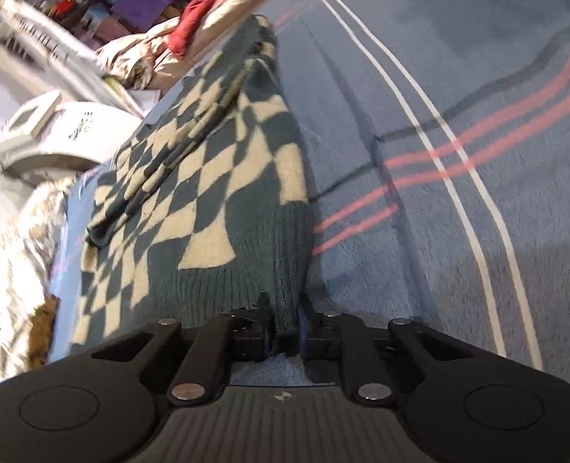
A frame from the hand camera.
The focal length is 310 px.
Query: what is distance of the point at <129, 281> to the camera
Reply in plain English.
Result: The point at <129, 281> lies at roughly 12.7 inches from the camera.
Query: From where the camera is, is the point at <44, 178> the more distant one compared to the blanket near <453, 157>?
Result: Yes.
Query: How far away does the point at <67, 251> sit from the point where this was shot? Reply in plain English.
Result: The point at <67, 251> is at a depth of 30.2 inches.
